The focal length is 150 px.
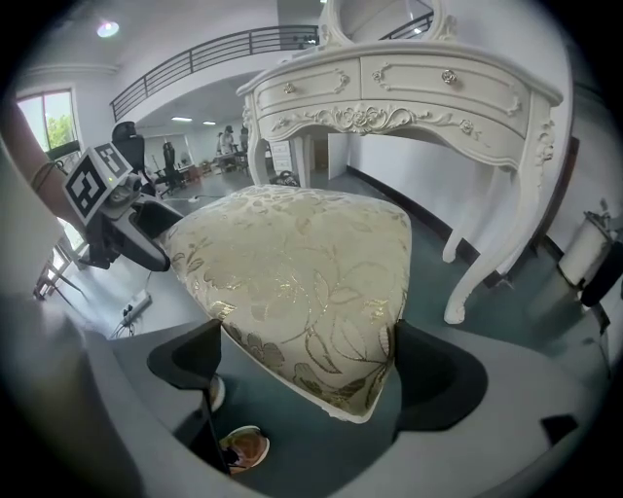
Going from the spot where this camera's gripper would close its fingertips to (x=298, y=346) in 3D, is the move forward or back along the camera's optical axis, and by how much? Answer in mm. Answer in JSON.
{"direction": "back", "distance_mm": 42}

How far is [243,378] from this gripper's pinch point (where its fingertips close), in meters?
0.49

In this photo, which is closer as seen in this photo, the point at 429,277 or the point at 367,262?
the point at 367,262

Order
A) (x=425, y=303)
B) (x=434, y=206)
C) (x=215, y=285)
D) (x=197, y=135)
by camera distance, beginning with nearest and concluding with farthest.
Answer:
(x=215, y=285) < (x=425, y=303) < (x=434, y=206) < (x=197, y=135)

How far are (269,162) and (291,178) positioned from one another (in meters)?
1.94

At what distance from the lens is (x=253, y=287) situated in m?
0.09

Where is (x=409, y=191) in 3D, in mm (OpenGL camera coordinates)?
(827, 481, -1051)

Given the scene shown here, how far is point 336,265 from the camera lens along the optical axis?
0.10m

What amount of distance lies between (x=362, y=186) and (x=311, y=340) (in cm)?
182.5

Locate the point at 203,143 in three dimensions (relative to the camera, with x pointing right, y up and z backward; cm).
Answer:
(-373.4, 369.8, -384.1)

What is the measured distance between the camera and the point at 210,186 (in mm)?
2385

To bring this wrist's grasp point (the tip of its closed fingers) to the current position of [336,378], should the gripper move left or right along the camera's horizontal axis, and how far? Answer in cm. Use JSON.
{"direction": "right", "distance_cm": 1.9}

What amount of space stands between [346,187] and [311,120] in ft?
4.35

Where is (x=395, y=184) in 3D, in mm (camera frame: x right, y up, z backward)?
(797, 601, -1201)

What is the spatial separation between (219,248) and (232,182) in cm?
283.3

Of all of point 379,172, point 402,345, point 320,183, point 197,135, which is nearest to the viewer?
point 402,345

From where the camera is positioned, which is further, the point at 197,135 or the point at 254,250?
the point at 197,135

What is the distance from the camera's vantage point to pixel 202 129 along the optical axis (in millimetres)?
3643

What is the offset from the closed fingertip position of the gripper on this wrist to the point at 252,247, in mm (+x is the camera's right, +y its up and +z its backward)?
(-38, 54, -5)

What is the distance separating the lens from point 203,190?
2217mm

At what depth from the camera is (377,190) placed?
4.893ft

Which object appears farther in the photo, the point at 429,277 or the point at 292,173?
the point at 292,173

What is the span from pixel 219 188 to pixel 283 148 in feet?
4.06

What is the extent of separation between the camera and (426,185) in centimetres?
85.8

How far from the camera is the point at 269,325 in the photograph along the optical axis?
71 mm

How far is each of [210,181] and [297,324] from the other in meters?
3.90

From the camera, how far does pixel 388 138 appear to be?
110.8cm
